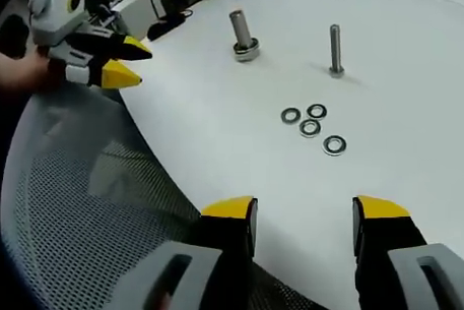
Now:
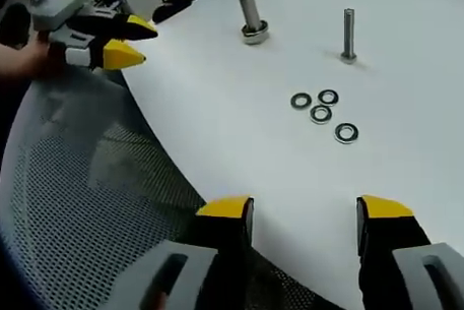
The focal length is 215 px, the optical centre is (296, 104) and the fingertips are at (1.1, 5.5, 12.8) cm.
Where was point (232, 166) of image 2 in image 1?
[227, 178]
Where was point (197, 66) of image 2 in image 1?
[191, 84]
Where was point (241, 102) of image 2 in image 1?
[233, 118]
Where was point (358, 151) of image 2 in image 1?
[347, 162]
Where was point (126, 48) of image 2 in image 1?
[123, 69]
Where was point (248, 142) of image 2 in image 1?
[241, 156]
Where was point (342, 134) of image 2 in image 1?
[330, 147]
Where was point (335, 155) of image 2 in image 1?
[324, 166]
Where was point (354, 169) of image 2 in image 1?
[344, 178]
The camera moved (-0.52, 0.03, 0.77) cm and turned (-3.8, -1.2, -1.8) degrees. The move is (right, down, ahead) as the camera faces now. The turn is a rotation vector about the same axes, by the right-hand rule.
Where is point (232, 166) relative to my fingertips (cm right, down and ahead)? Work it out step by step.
Match in image 1: (227, 178)
Lens distortion: small
Without the rotation = (227, 178) rotated by (3.8, 1.2, 1.8) degrees = (231, 160)
Disparity in y = 160 − 166 = -6 px, too small to triangulate
Estimated depth ≈ 16.7 cm
Right of the camera ≈ -5.4 cm
Down from the camera ≈ 5.1 cm
Offset = (right, down, depth) − fingertips = (-5.4, 5.1, 16.7) − (1.1, 5.5, 12.8) = (-6.5, -0.4, 3.9) cm
Is that point where the fingertips would close? no
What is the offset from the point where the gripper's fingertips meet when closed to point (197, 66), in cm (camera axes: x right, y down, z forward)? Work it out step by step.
Match in image 1: (191, 84)
Lens distortion: too large to triangulate
Estimated depth ≈ 26.5 cm
Right of the camera ≈ -13.4 cm
Down from the camera ≈ -5.1 cm
Offset = (right, down, depth) − fingertips = (-13.4, -5.1, 26.5) − (1.1, 5.5, 12.8) = (-14.5, -10.6, 13.7) cm
Is that point where the fingertips would close? no
